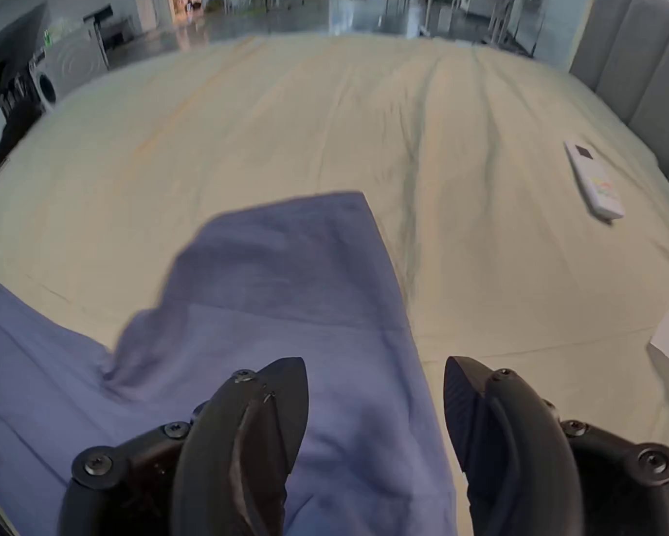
Depth of the surface at (268, 407) from the viewer? No need to be exact.
Answer: approx. 8 centimeters
From the camera's point of view, which is nearer: the surface at (280, 335) or the surface at (515, 110)?
Answer: the surface at (280, 335)
Taking the surface at (506, 448) as the reference, how far behind it is the surface at (483, 129) in depth? No need to be exact.
Answer: approx. 23 centimeters
Could you estimate how far the surface at (595, 341) is from the camera? No need to be exact.
Answer: approx. 15 centimeters
Now find how far the surface at (483, 129) is from the surface at (506, 448). No need to be exact.
Answer: approx. 36 centimeters
From where this photo was taken, how far away is the surface at (395, 279)? No need to be exact.
Answer: approx. 19 centimeters
